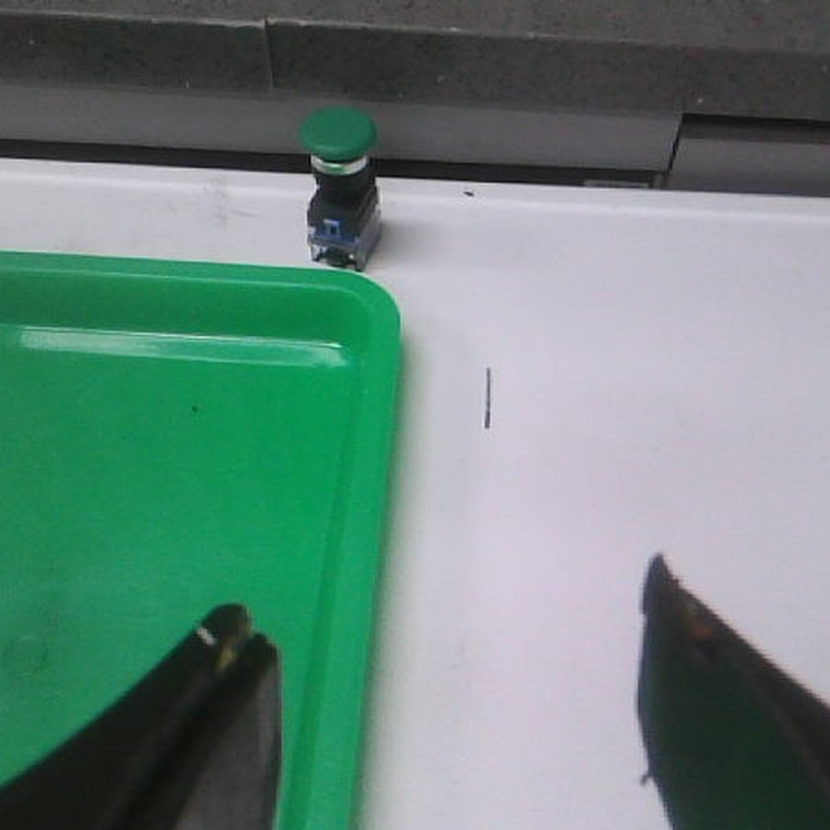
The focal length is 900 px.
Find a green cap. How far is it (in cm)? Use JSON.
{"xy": [337, 132], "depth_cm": 43.8}
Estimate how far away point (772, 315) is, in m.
0.473
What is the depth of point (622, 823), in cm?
31.4
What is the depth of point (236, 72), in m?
0.478
